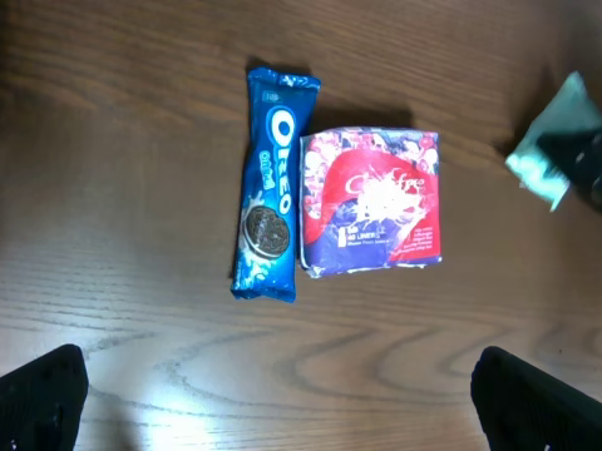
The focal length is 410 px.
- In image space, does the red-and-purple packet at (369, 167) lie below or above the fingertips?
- above
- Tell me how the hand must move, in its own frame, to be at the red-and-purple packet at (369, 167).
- right: 7.7 cm; down: 3.2 cm; forward: 25.4 cm
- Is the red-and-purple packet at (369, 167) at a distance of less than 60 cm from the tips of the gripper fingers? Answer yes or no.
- yes
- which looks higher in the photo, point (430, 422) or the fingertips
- the fingertips
